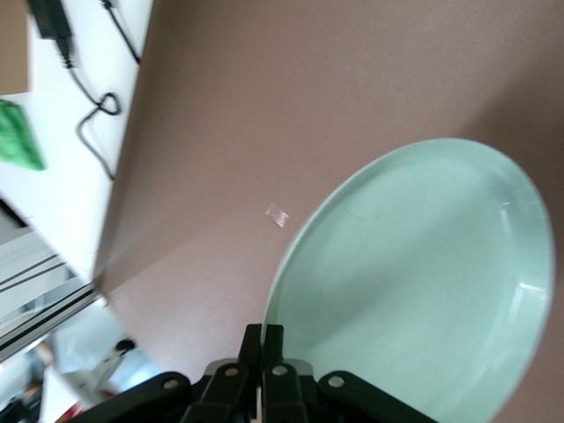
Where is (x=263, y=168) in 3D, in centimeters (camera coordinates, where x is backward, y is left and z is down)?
(-43.4, 2.6, -5.9)

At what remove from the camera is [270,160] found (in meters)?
0.423

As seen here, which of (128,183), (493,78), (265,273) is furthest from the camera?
(128,183)

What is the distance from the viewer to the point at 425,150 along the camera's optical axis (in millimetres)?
156

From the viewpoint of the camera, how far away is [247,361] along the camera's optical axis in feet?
0.415

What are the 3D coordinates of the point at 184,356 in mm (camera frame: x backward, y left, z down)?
(-816, 240, 339)

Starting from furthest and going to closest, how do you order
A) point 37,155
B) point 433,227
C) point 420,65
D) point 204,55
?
point 37,155, point 204,55, point 420,65, point 433,227

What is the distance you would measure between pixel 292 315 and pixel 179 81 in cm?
38.6

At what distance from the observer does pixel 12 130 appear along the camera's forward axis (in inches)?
27.24

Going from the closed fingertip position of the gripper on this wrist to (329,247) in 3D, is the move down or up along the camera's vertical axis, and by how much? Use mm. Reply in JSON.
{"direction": "up", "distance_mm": 47}

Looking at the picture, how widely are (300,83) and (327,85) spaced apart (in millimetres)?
31

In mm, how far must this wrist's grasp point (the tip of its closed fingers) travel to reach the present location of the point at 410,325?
85

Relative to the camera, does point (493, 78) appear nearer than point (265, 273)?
Yes

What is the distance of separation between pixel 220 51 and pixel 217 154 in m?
0.130

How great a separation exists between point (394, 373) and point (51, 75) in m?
0.693

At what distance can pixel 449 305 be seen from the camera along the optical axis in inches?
7.67

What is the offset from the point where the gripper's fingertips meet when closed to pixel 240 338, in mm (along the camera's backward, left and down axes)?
(-477, 74, 170)

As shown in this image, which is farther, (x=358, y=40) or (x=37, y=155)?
(x=37, y=155)

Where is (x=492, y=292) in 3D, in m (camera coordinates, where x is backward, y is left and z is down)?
(-0.200, -0.123, 0.045)

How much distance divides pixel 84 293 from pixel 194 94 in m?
0.694

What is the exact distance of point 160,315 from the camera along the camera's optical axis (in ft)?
2.560

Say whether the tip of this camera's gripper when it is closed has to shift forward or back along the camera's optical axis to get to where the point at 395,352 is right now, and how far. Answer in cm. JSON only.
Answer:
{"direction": "forward", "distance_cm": 2.8}

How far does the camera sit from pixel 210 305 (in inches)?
25.46

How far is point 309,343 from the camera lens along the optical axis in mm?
169

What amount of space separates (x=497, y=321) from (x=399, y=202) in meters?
0.110

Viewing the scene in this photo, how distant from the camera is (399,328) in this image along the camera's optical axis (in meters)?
0.189

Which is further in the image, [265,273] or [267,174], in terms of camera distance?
[265,273]
